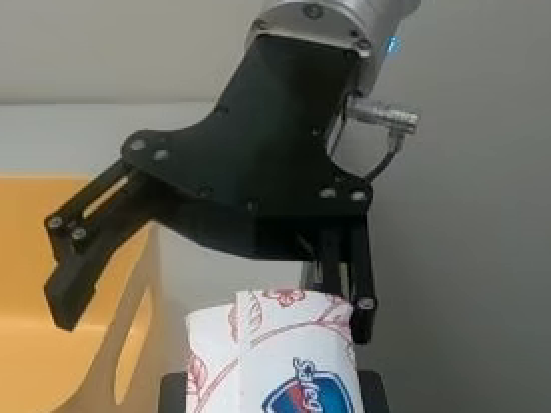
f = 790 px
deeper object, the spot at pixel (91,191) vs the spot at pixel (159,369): the spot at pixel (159,369)
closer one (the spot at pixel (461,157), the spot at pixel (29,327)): the spot at pixel (29,327)
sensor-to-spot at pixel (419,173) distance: 86.5 cm
